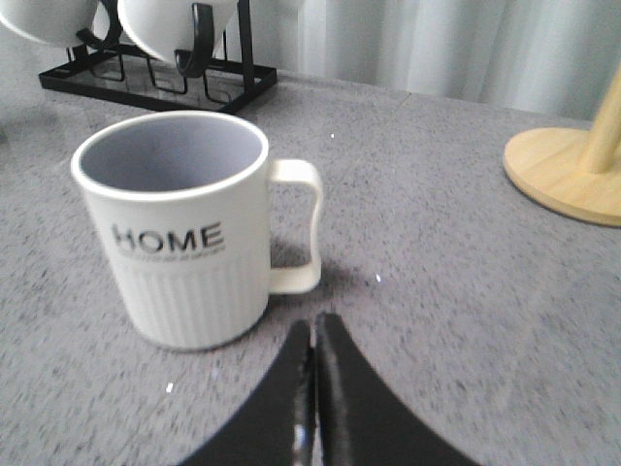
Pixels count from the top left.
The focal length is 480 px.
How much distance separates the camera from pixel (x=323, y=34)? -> 57.2 centimetres
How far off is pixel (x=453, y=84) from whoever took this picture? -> 55.9 centimetres
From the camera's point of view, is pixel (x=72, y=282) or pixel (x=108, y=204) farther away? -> pixel (x=72, y=282)
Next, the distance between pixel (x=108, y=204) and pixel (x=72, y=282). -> 12.1 centimetres
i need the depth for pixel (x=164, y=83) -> 52.3 centimetres
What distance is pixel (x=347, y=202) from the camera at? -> 35.3 centimetres
